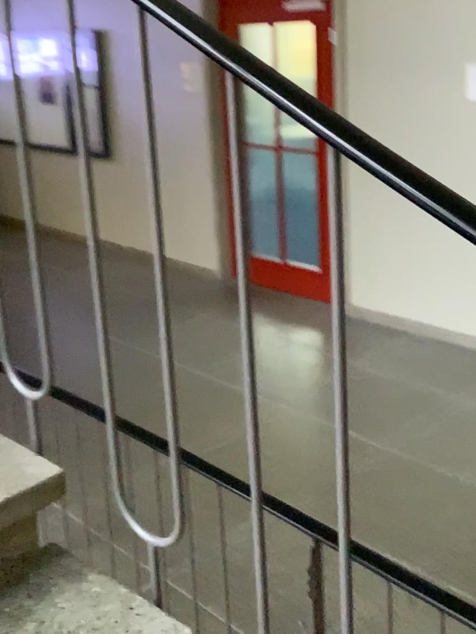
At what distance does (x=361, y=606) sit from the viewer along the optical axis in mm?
3030

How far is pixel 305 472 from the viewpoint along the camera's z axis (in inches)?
163

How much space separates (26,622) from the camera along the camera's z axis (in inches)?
51.9

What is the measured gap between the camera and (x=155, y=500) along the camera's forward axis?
2.85 m

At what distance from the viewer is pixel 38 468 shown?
4.59 feet

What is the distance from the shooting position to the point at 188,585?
261 cm

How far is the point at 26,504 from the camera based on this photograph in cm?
139

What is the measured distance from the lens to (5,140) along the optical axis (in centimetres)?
134

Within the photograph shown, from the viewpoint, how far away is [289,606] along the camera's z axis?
125 inches
